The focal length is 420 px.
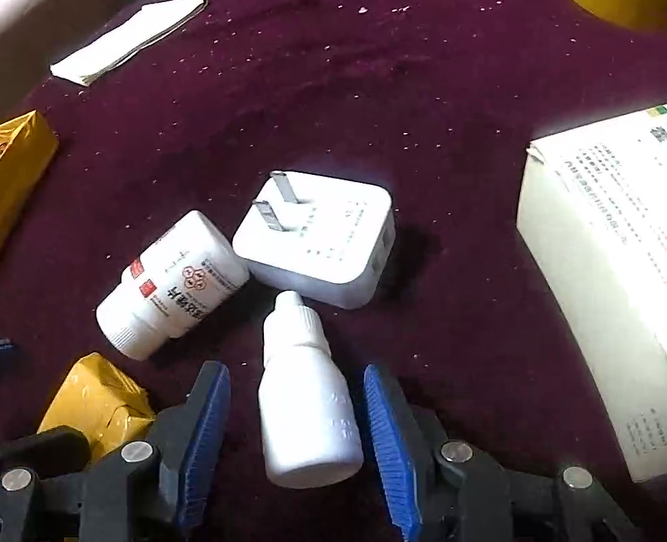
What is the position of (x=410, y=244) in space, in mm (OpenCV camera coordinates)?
(29, -10, 155)

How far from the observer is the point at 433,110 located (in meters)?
0.19

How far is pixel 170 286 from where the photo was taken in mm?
136

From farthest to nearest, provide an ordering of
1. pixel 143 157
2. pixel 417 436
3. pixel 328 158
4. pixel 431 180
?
pixel 143 157 → pixel 328 158 → pixel 431 180 → pixel 417 436

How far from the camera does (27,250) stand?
22.7 cm

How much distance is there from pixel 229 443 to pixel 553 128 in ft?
0.63

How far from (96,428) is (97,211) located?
156 mm

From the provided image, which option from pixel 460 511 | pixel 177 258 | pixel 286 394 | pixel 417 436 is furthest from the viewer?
pixel 177 258

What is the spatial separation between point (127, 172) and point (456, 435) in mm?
235

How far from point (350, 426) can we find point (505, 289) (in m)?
0.07

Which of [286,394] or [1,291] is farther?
[1,291]

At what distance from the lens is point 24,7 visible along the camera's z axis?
2.980 ft

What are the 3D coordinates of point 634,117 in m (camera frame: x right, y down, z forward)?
(0.105, -0.052, 0.109)

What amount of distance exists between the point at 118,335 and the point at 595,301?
157 mm

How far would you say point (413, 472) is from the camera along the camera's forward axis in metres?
0.07

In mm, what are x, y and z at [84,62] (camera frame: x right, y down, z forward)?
(-294, -254, 392)

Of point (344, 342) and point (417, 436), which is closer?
point (417, 436)

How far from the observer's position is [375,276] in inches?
5.45

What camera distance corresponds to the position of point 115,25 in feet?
1.58

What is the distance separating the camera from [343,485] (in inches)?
4.50

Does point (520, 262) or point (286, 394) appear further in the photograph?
point (520, 262)

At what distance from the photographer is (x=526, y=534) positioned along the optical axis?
0.07 m

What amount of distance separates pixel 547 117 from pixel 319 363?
0.16 m
